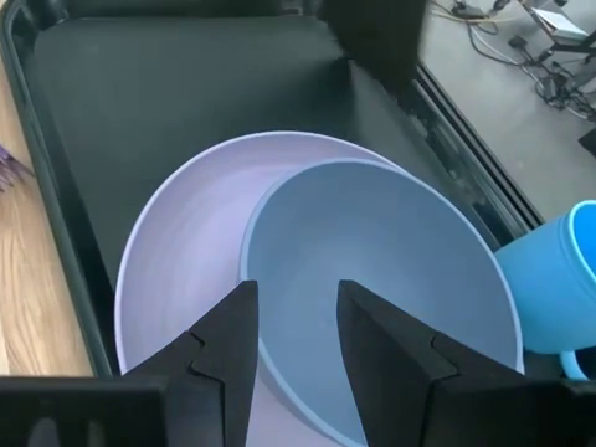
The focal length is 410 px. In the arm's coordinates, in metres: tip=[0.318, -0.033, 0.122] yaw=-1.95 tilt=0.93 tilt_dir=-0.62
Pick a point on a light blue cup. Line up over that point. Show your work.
Light blue cup: at (579, 265)
Where the gripper would land: (201, 380)
Gap right in the image ≈ 0.203 m
Gap up in the image ≈ 0.060 m
Image right, in the arm's axes = (cos(yaw), sin(yaw)) = (cos(-1.95), sin(-1.95)) = (-0.370, -0.929)
Image up, in the arm's axes = (-sin(yaw), cos(yaw)) = (0.929, -0.370)
Move = gap right * image right + gap up * image up = 0.203 * (-0.370, -0.929) + 0.060 * (0.929, -0.370) = (-0.019, -0.211) m
Goal = tip + move = (0.318, -0.033) + (-0.019, -0.211) = (0.299, -0.244) m
Length of the move = sqrt((-0.019)^2 + (-0.211)^2) = 0.212 m
Already lined up (within 0.02 m)? 0.212 >= 0.02, so no
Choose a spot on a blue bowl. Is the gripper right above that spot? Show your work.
Blue bowl: at (350, 222)
Where the gripper would land: (201, 380)
Gap right in the image ≈ 0.081 m
Gap up in the image ≈ 0.094 m
Image right, in the arm's axes = (cos(yaw), sin(yaw)) = (cos(-1.95), sin(-1.95)) = (-0.370, -0.929)
Image up, in the arm's axes = (-sin(yaw), cos(yaw)) = (0.929, -0.370)
Move = gap right * image right + gap up * image up = 0.081 * (-0.370, -0.929) + 0.094 * (0.929, -0.370) = (0.057, -0.110) m
Goal = tip + move = (0.318, -0.033) + (0.057, -0.110) = (0.375, -0.143) m
Length of the move = sqrt(0.057^2 + (-0.110)^2) = 0.124 m
Lined up (within 0.02 m)? 0.124 >= 0.02, so no
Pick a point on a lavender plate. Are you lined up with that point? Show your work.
Lavender plate: at (179, 265)
Where the gripper would land: (201, 380)
Gap right in the image ≈ -0.020 m
Gap up in the image ≈ 0.064 m
Image right, in the arm's axes = (cos(yaw), sin(yaw)) = (cos(-1.95), sin(-1.95)) = (-0.370, -0.929)
Image up, in the arm's axes = (-sin(yaw), cos(yaw)) = (0.929, -0.370)
Move = gap right * image right + gap up * image up = -0.020 * (-0.370, -0.929) + 0.064 * (0.929, -0.370) = (0.067, -0.005) m
Goal = tip + move = (0.318, -0.033) + (0.067, -0.005) = (0.385, -0.038) m
Length of the move = sqrt(0.067^2 + (-0.005)^2) = 0.067 m
Lined up (within 0.02 m)? 0.067 >= 0.02, so no
